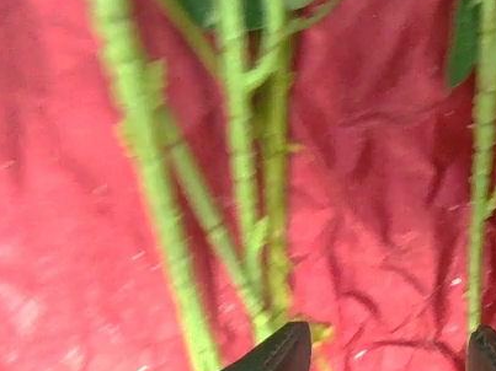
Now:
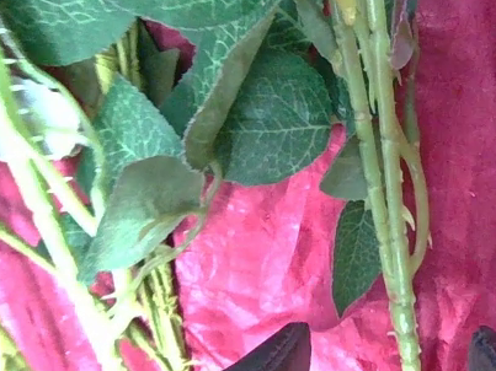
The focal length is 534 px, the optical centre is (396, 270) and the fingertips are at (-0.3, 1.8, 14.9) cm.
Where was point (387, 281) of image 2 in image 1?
[479, 72]
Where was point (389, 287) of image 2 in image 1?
[481, 78]
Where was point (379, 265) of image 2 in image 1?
[476, 57]
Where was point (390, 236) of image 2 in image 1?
[495, 26]
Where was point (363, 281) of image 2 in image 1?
[456, 73]
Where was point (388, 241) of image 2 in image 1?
[491, 31]
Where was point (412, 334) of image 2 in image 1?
[493, 124]
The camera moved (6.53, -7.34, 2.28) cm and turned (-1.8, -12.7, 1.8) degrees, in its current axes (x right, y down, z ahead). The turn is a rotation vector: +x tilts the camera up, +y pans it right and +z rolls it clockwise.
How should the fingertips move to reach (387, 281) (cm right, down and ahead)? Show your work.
Same point in image 1: (479, 72)
Lens distortion: small
With the camera's turn undone = (479, 72) rotated by (1.8, 12.7, -1.8) degrees = (601, 35)
Disparity in y = 35 - 281 = -246 px
Pixels from centre = 35 - 270 = -235 px
Depth = (focal length × move down - pixels from centre × move ahead) / disparity = (534 × (-7.34) - (-235) × 2.28) / (-246) = (-3919.56 - (-535.8)) / (-246) = -3383.76 / (-246) = 13.8 cm
Right of the camera = (x - centre x) × depth / focal length = (387 - 396) × 13.8 / 534 = -0.2 cm
Down from the camera = (y - centre y) × depth / focal length = (281 - 270) × 13.8 / 534 = 0.3 cm
Offset = (right, down, depth) - fingertips = (-0.2, 0.3, 13.8) - (-0.3, 1.8, 14.9) = (0.1, -1.5, -1.1) cm
Between the fingers? no
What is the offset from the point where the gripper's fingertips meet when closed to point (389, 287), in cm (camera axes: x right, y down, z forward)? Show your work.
Same point in image 1: (481, 78)
Lens distortion: small
With the camera's turn undone = (481, 78) rotated by (1.8, 12.7, -1.8) degrees = (604, 41)
Disparity in y = 41 - 287 = -246 px
Pixels from centre = 41 - 270 = -229 px
Depth = (focal length × move down - pixels from centre × move ahead) / disparity = (534 × (-7.34) - (-229) × 2.28) / (-246) = (-3919.56 - (-522.12)) / (-246) = -3397.44 / (-246) = 13.8 cm
Right of the camera = (x - centre x) × depth / focal length = (389 - 396) × 13.8 / 534 = -0.2 cm
Down from the camera = (y - centre y) × depth / focal length = (287 - 270) × 13.8 / 534 = 0.4 cm
Offset = (right, down, depth) - fingertips = (-0.2, 0.4, 13.8) - (-0.3, 1.8, 14.9) = (0.1, -1.4, -1.1) cm
Between the fingers? maybe
